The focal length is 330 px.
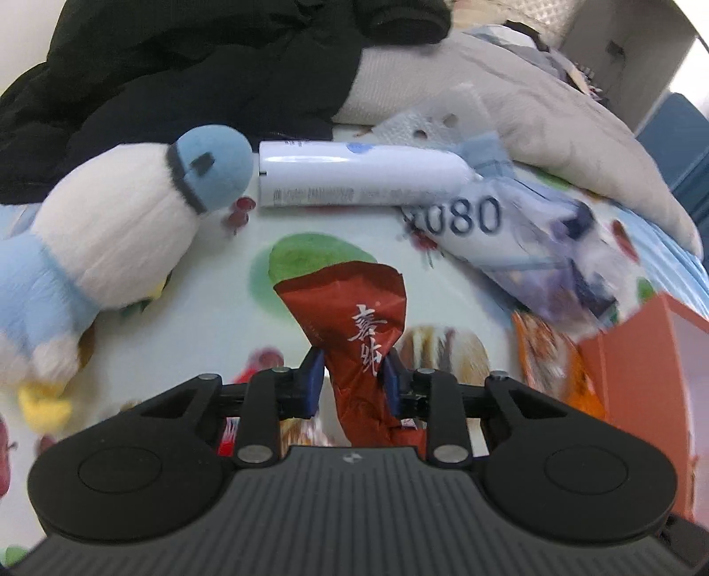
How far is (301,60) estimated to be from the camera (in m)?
0.32

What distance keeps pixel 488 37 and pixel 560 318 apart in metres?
0.92

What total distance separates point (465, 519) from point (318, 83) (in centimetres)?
38.9

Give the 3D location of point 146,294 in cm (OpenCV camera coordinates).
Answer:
(-13.7, 1.0, 18.7)

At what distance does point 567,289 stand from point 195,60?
43.4 centimetres

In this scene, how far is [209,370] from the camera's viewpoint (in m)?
0.21

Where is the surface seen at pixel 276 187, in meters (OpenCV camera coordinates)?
(-0.064, -0.075, 0.260)

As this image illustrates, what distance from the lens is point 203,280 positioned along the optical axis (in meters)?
0.24

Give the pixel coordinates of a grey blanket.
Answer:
[554,115]

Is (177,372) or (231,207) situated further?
(231,207)

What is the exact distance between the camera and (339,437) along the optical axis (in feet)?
0.66

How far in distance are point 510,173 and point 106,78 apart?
0.46 meters

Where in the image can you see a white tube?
[355,177]

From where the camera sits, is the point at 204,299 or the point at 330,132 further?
the point at 330,132

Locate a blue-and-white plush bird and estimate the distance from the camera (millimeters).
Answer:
(115, 231), 147 millimeters

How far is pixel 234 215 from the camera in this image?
0.922 feet

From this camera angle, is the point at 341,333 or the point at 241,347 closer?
the point at 341,333

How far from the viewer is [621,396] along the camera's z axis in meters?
0.21

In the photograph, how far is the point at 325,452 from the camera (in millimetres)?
61

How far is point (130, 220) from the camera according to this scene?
0.15 metres

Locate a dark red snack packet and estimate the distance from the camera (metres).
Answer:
(355,319), 0.133 metres
